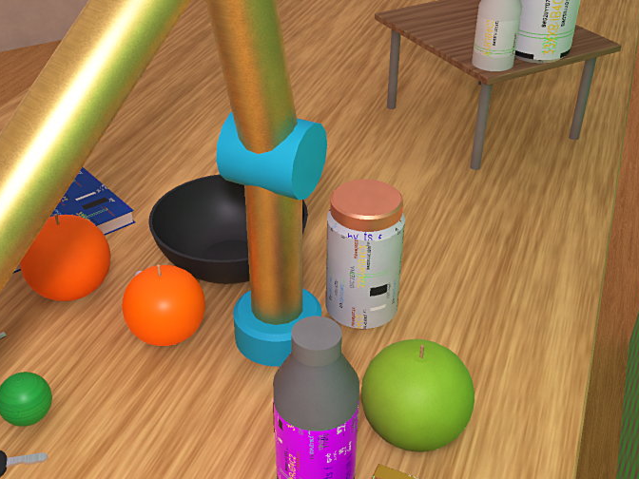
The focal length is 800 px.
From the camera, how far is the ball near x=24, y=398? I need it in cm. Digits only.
56.6

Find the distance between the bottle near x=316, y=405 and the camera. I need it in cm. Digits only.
47.6

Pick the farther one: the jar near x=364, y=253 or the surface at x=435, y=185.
surface at x=435, y=185

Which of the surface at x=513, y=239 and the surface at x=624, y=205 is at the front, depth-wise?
surface at x=513, y=239

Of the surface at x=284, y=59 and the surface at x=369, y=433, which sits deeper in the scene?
surface at x=369, y=433

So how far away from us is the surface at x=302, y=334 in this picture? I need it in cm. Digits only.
47.3

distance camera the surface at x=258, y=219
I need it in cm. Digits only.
57.7

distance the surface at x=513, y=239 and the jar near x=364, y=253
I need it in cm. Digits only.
22.3

